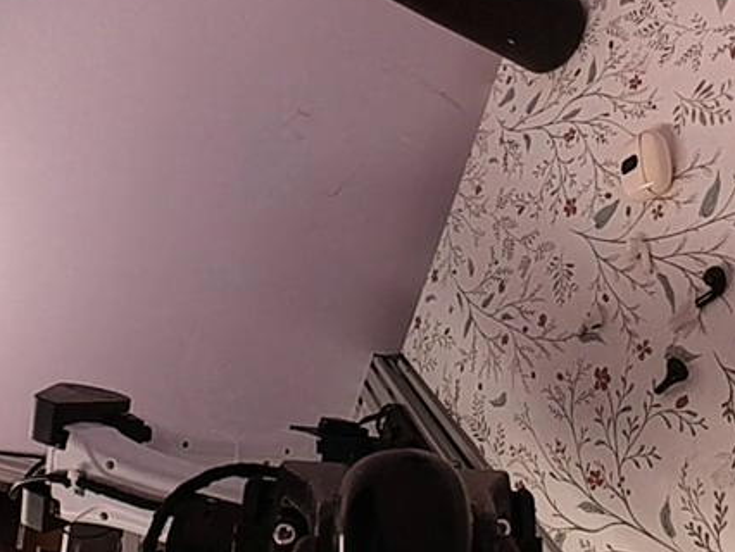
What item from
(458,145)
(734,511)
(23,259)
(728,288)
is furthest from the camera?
(458,145)

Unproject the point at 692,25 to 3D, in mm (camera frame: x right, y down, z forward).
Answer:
(258, -200, 390)

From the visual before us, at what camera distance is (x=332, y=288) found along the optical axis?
0.793 metres

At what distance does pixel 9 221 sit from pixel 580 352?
26.35 inches

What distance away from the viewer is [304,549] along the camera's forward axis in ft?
0.286

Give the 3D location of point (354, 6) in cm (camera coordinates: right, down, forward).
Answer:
(-1.9, -34.0, 69.0)

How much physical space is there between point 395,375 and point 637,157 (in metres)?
0.452

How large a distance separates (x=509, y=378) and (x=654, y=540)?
0.224m

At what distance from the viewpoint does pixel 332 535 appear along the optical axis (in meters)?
0.086

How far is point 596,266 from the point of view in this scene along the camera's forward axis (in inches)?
17.97

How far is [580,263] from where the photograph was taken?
1.564 feet

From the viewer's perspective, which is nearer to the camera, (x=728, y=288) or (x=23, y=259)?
(x=728, y=288)

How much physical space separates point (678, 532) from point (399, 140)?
582 mm

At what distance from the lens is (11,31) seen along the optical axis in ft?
1.918

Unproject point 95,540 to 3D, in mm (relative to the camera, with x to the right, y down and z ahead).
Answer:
(-455, 439, 843)

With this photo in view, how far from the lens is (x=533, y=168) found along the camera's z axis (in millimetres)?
571

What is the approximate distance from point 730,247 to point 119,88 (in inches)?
25.81

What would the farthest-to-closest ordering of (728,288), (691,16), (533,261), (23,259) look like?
(23,259) → (533,261) → (691,16) → (728,288)

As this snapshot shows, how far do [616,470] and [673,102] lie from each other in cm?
28.3

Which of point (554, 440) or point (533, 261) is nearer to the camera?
point (554, 440)

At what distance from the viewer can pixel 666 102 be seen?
410 mm

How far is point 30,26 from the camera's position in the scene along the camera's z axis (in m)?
0.591

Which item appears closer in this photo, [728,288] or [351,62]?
[728,288]
